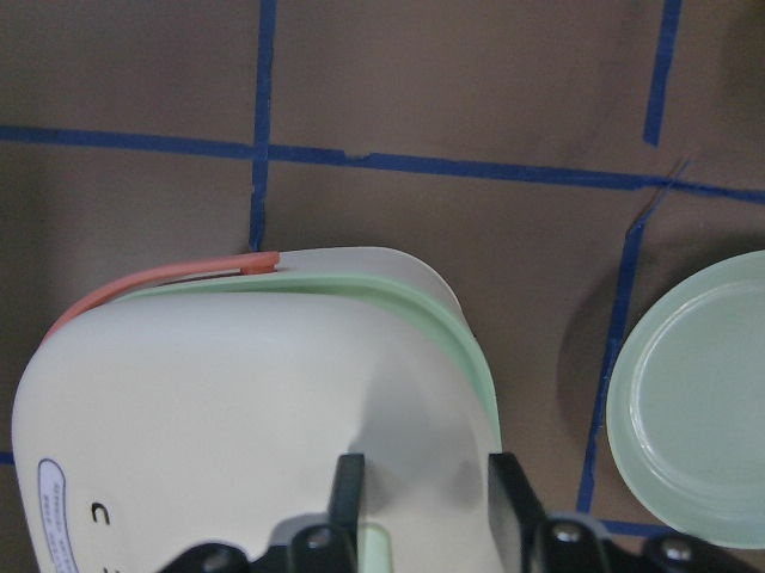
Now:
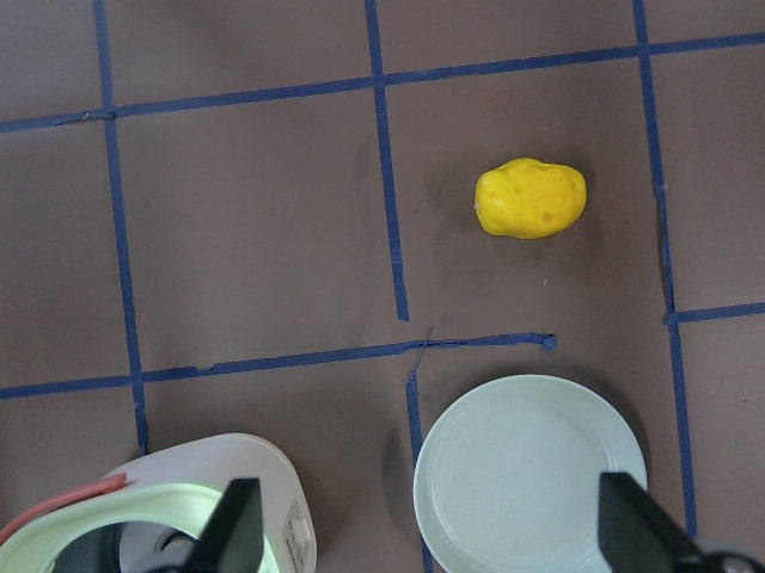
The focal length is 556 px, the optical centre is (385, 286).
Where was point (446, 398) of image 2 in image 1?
[677, 263]
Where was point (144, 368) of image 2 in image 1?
[273, 140]
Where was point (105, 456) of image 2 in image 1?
[203, 248]
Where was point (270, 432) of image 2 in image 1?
[426, 261]
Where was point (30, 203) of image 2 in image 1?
out of view
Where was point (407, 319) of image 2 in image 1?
[654, 142]
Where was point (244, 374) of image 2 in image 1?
[408, 174]
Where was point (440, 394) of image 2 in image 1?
[671, 257]
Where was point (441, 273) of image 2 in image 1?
[724, 84]
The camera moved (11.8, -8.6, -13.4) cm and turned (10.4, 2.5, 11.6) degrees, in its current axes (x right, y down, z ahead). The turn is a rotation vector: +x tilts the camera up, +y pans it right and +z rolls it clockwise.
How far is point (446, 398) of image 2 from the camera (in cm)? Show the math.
In image 1: (677, 263)
Lens distortion: small
With the camera's turn undone = (677, 263) rotated by (-10.4, -2.5, -11.6) degrees = (646, 308)
Parallax in x = 646 - 446 = 200 px
Pixels from centre = 646 - 385 = 261 px
Depth = (focal length * move right - pixels from centre * move ahead) / parallax = (556 * 11.8 - 261 * (-13.4)) / 200 = (6560.8 - (-3497.4)) / 200 = 10058.2 / 200 = 50.3 cm
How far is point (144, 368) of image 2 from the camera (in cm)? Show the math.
In image 1: (273, 140)
Lens distortion: small
With the camera's turn undone = (273, 140) rotated by (-10.4, -2.5, -11.6) degrees = (234, 270)
Parallax in y = 270 - 368 = -98 px
Pixels from centre = 270 - 286 = -16 px
Depth = (focal length * move down - pixels from centre * move ahead) / parallax = (556 * (-8.6) - (-16) * (-13.4)) / (-98) = (-4781.6 - 214.4) / (-98) = -4996 / (-98) = 51.0 cm
